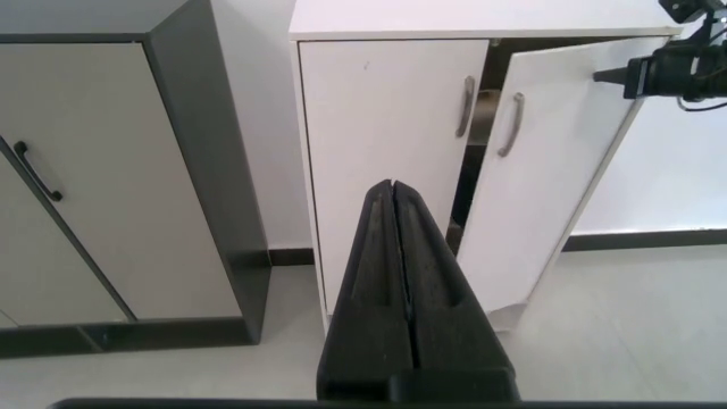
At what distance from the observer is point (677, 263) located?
1.176 m

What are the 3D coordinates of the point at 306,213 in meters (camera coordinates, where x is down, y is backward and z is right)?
(0.006, -1.040, -0.159)

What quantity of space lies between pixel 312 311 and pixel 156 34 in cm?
78.3

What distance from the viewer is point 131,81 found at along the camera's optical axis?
49.0 centimetres

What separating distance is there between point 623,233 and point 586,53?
940 millimetres

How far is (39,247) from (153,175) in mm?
302

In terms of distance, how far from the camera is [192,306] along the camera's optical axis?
83.4 cm

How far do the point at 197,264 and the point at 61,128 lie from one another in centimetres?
32.8

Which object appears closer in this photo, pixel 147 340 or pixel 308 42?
pixel 308 42

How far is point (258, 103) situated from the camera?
0.820m

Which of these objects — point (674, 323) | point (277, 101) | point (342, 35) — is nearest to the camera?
point (342, 35)

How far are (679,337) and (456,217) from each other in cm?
82.5

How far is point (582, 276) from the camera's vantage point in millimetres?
1133

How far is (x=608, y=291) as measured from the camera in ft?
3.617

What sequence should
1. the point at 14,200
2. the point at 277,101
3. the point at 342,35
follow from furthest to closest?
the point at 277,101 → the point at 14,200 → the point at 342,35

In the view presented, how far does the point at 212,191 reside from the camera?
0.676 metres

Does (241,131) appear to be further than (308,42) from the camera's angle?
Yes

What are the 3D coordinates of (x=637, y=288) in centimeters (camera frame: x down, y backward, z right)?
(23.5, -111.4, 84.0)

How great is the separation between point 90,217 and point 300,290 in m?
0.587

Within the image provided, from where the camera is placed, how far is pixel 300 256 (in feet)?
3.763

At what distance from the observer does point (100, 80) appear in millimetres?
486

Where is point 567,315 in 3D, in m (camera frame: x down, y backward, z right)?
(0.299, -1.050, 0.587)
